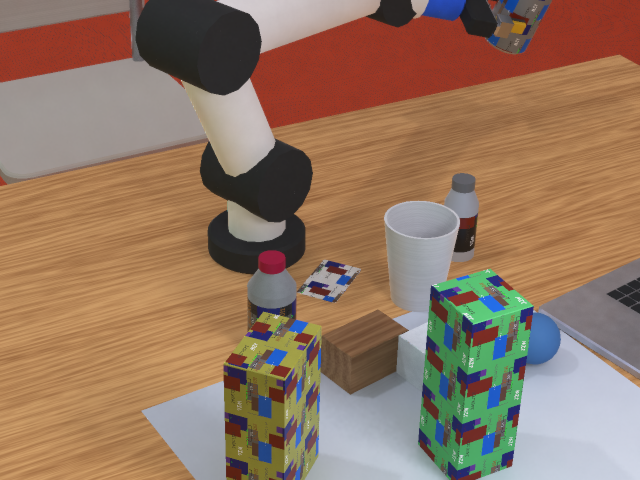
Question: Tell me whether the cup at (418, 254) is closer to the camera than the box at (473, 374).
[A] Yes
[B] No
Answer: B

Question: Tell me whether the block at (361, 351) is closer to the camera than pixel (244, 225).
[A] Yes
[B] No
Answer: A

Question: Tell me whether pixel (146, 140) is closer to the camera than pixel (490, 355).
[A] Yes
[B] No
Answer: B

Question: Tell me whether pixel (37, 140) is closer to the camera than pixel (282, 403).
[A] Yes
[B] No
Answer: B

